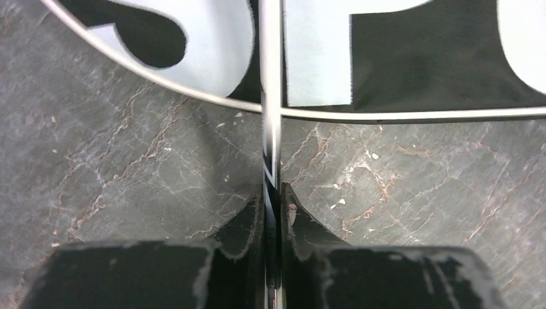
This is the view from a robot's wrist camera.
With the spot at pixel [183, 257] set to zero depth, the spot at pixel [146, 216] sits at 4.6 inches.
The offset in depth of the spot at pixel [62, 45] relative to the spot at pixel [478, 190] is -1.5 inches.
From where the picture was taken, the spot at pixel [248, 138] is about 5.7 inches away.
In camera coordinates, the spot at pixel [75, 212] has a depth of 5.7 inches.
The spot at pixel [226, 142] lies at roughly 5.7 inches from the camera.
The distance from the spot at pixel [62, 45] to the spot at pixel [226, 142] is 3.5 inches.
